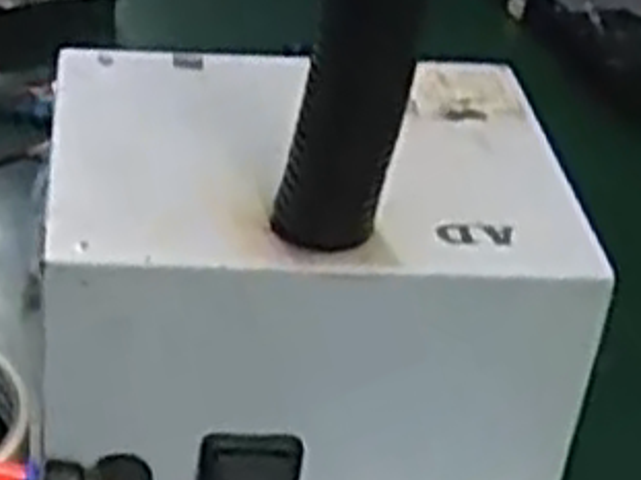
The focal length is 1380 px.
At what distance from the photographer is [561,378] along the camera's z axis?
39.4 cm

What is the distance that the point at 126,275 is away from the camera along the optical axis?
35.6 cm

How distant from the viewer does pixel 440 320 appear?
14.80 inches

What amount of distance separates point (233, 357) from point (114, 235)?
0.047 meters

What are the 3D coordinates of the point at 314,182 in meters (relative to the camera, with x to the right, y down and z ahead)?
(-0.002, -0.015, 0.364)

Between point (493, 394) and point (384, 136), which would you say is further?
point (493, 394)

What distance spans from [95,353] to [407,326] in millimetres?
85

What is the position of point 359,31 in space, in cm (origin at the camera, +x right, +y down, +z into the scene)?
(0.9, -5.0, 33.3)

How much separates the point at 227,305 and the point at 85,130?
7.4cm

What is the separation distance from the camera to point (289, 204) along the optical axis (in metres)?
0.369

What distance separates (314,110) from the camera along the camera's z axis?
1.146 ft

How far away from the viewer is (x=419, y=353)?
0.383 meters

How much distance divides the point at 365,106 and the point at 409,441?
10.7cm

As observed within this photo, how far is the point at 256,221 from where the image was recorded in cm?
37.8

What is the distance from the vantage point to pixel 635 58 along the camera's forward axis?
65.2cm

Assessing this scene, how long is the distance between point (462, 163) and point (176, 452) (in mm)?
118

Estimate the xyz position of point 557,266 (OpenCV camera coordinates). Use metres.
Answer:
(0.062, 0.007, 0.372)

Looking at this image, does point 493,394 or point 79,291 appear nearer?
point 79,291

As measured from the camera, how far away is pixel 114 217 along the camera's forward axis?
0.373 meters
